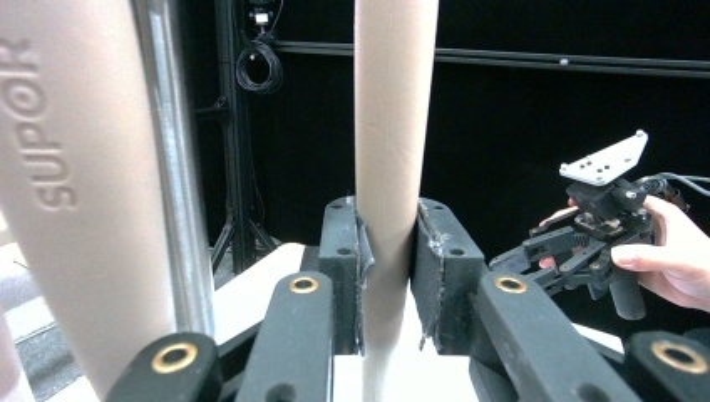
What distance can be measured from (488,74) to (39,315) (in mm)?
1898

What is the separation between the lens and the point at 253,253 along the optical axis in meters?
1.668

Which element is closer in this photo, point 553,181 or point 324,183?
point 553,181

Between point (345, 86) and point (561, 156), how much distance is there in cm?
73.7

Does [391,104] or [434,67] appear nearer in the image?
[391,104]

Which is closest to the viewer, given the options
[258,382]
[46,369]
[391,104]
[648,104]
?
[258,382]

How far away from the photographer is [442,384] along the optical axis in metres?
0.428

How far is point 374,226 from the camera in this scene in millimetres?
92

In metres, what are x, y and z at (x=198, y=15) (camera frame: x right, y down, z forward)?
(-0.549, -0.654, 1.269)

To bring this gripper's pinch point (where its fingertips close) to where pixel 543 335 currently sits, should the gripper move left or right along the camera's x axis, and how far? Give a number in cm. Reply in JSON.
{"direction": "right", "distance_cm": 2.0}

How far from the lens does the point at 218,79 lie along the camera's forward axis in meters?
1.388

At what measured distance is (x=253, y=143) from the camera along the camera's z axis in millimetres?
1546

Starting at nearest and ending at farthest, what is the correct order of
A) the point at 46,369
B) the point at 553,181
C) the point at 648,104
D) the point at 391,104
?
the point at 391,104 → the point at 648,104 → the point at 553,181 → the point at 46,369

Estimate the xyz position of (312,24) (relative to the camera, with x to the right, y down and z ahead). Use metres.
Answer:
(-0.147, -0.619, 1.264)

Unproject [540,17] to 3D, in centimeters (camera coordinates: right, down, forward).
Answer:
(51.9, -51.5, 100.9)

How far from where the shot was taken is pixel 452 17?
1096mm

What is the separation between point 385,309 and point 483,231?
1.229 metres

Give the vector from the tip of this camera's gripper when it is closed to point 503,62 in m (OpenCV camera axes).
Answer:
(0.426, -0.414, 0.945)

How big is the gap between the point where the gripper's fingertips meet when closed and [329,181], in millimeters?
1345

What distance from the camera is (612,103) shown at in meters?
0.993

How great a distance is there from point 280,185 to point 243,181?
0.153 metres

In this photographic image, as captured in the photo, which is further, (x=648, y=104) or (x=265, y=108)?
(x=265, y=108)

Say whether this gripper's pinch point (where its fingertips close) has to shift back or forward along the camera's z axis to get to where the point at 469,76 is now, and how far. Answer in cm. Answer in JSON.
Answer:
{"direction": "forward", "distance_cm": 100.4}

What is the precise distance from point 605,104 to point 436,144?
1.586 feet

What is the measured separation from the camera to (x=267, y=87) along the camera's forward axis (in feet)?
4.333

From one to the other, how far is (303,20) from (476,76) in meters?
0.625

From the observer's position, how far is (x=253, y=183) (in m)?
1.573
